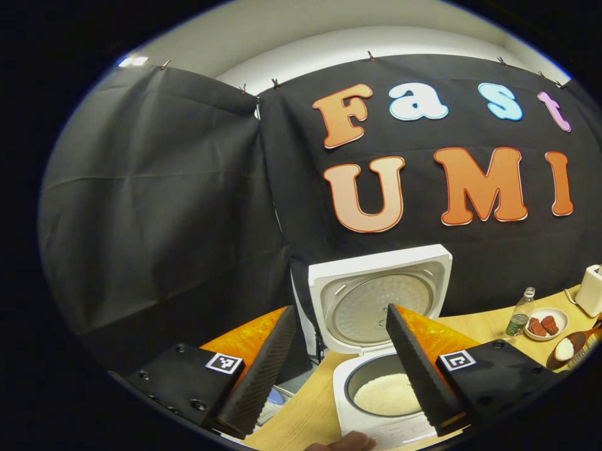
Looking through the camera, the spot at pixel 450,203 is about 548 mm away.
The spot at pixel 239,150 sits 856 mm from the camera.
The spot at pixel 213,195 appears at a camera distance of 695 mm.
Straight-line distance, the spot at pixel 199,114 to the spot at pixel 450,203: 1075 mm.
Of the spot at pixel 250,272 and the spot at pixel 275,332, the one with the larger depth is the spot at pixel 250,272.
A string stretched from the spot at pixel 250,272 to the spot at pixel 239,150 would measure 620 mm.
